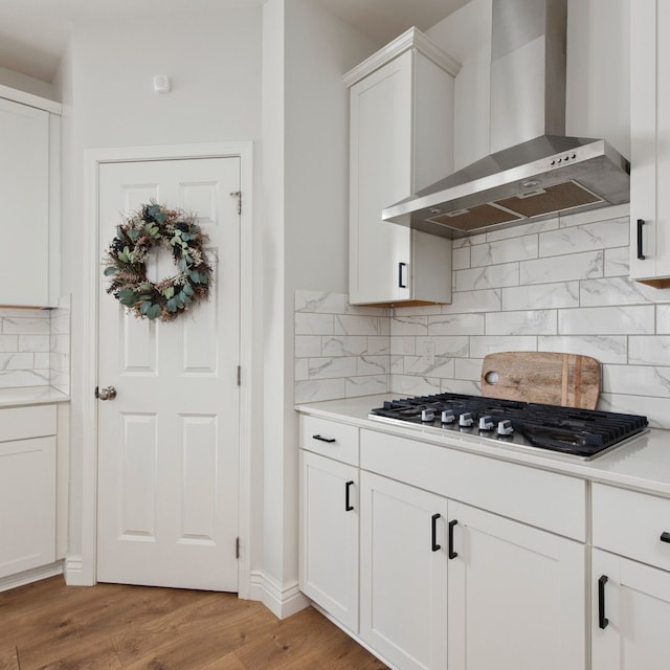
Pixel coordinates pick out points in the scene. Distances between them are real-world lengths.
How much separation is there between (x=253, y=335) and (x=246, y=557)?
1.09 metres

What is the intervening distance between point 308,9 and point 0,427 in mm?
2539

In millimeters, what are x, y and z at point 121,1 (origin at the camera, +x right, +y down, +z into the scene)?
(-1033, -1616, 2195)

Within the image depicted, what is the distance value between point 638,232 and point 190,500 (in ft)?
7.16

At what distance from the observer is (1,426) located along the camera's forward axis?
2.24 meters

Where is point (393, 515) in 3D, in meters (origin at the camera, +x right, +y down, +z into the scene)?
(0.21, 0.65, 1.64)

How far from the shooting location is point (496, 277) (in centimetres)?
207

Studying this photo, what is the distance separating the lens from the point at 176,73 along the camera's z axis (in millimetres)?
2293

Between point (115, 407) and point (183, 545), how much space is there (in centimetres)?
78

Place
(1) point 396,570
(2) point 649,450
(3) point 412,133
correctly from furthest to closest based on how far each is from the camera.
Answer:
1. (3) point 412,133
2. (1) point 396,570
3. (2) point 649,450

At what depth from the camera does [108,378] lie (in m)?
2.32

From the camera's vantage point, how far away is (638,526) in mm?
1023

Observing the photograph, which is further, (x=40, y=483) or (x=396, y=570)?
(x=40, y=483)

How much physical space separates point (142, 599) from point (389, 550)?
134 cm

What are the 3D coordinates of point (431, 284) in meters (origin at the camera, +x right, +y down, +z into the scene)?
(0.46, -0.24, 2.15)

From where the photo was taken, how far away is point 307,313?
7.11ft

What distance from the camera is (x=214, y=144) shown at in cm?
225

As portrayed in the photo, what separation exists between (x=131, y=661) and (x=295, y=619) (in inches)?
26.5

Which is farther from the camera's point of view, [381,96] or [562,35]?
[381,96]

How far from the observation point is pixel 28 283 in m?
2.59

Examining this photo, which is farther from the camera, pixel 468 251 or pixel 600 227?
pixel 468 251

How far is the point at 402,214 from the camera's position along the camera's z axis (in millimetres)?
1827

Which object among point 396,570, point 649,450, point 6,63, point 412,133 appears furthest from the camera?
point 6,63
